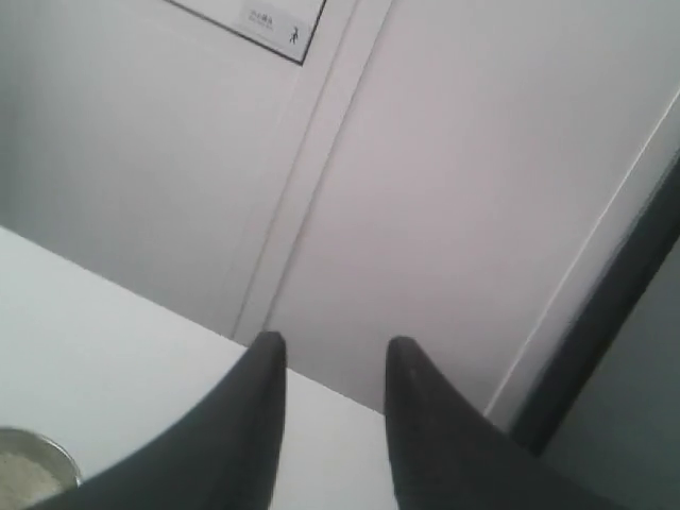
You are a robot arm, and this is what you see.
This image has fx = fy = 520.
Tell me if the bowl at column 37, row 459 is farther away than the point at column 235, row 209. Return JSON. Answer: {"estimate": false}
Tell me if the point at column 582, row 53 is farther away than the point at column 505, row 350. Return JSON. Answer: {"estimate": false}
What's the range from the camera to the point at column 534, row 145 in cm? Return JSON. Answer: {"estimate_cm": 100.1}
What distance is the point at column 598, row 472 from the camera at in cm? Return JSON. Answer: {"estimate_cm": 102.6}
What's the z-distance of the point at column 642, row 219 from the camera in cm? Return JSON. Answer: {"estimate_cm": 102.3}
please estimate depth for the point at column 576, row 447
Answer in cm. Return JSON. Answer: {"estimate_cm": 108.2}
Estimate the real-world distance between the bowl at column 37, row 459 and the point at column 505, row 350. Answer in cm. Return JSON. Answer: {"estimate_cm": 89.8}
